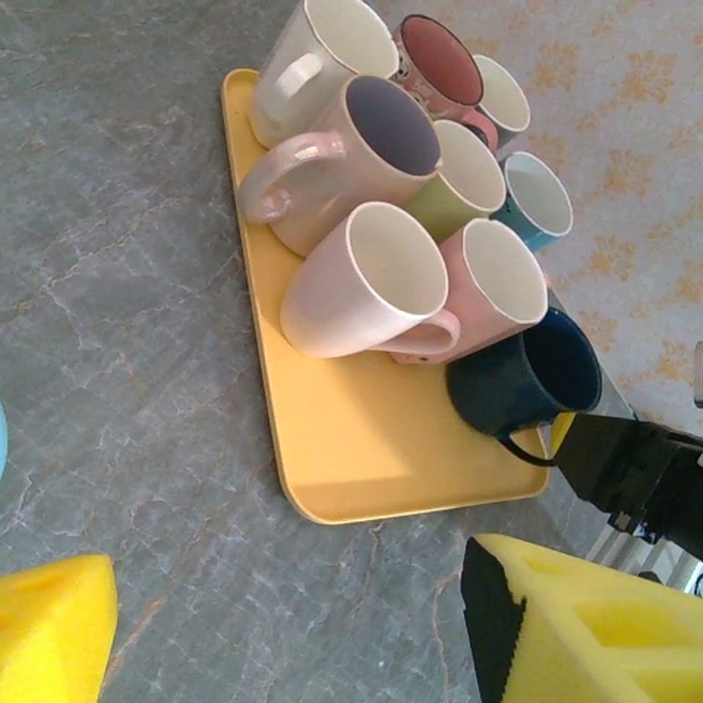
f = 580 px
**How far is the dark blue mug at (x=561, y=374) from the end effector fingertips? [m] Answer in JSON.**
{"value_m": 0.437}

